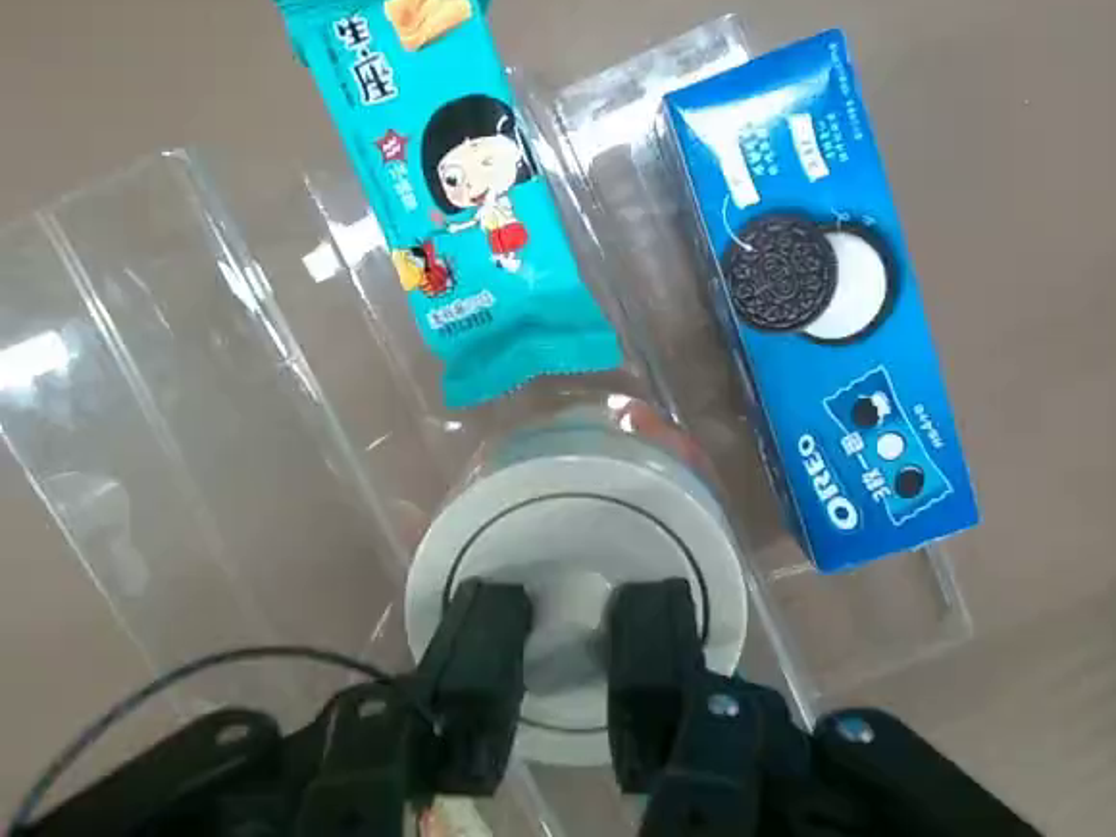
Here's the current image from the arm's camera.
What's the camera's distance to the teal packet located at (391, 37)? Tell me briefly. -> Roughly 19 centimetres.
What size is the blue Oreo box located at (772, 135) along its longest edge? Tell me briefly. -> It's about 17 centimetres long.
How wide does the hand have to open to take the blue Oreo box located at (772, 135)? Tell me briefly. -> Approximately 6 centimetres.
How far apart are the teal packet located at (391, 37) and the blue Oreo box located at (772, 135) in real space, point to point? Tell me briefly. -> That's roughly 12 centimetres.
Quick one: depth of the blue Oreo box located at (772, 135)? Tell me briefly. -> It's 24 centimetres away.
